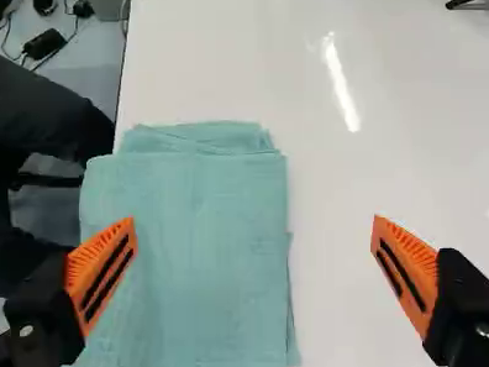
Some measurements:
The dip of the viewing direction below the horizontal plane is 66 deg.
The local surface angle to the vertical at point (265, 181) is 87 deg.
